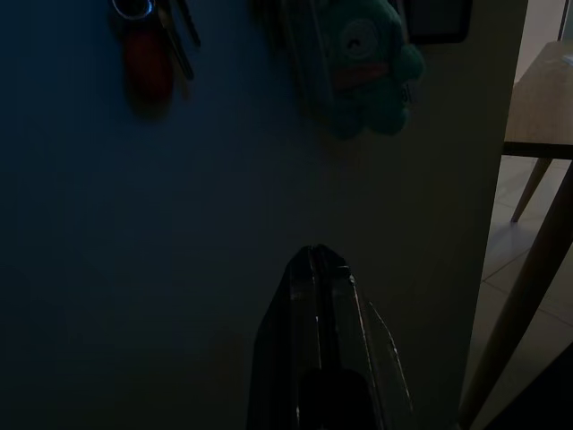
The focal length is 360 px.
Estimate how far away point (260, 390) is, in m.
0.072
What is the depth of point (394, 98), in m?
0.243
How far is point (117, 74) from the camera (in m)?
0.202
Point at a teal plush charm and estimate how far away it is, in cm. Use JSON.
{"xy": [371, 60], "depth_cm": 23.8}
